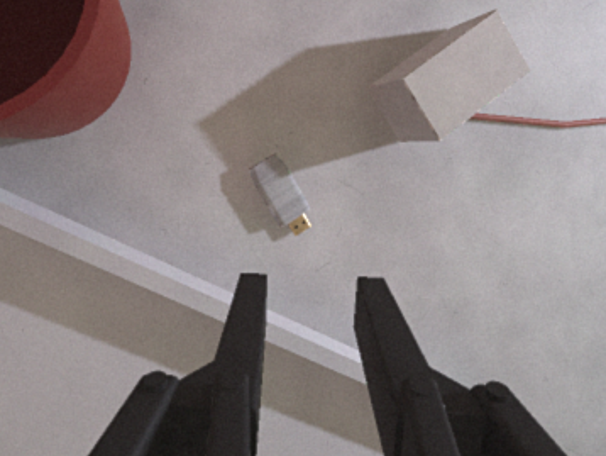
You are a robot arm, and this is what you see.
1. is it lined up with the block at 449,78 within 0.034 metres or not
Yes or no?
No
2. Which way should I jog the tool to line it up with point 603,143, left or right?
right
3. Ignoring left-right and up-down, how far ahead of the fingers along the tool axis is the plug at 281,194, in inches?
2.0
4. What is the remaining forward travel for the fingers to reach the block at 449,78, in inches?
2.0
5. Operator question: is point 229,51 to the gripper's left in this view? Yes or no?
Yes
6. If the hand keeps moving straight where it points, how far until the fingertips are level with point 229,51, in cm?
6.5
